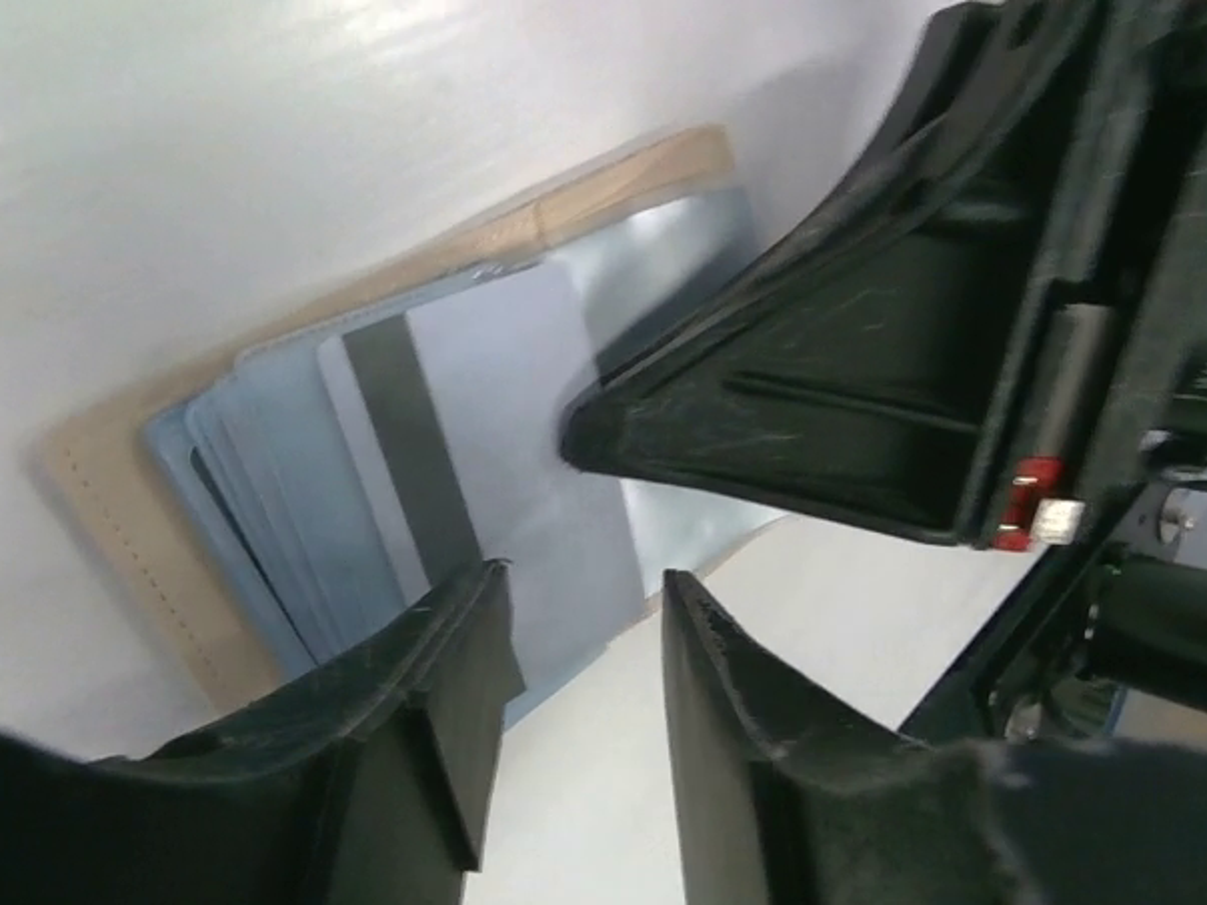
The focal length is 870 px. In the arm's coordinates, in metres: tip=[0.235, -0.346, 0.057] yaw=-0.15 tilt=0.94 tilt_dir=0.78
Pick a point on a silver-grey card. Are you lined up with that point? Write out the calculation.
Silver-grey card: pixel (499, 431)
Spot straight below the gripper: (488, 551)
Offset right in the image ≈ 0.002 m
Offset up in the image ≈ 0.025 m
Image right, in the arm's axes = (cos(yaw), sin(yaw)) = (cos(-0.15), sin(-0.15)) = (0.989, -0.149)
Image up, in the arm's axes = (-sin(yaw), cos(yaw)) = (0.149, 0.989)
Move = offset right × image right + offset up × image up = 0.002 × (0.989, -0.149) + 0.025 × (0.149, 0.989) = (0.006, 0.024) m
New position = tip + move = (0.235, -0.346) + (0.006, 0.024) = (0.241, -0.322) m
Distance to move = √(0.006² + 0.024²) = 0.025 m
Lined up (within 0.02 m)? 0.025 ≥ 0.02, so no
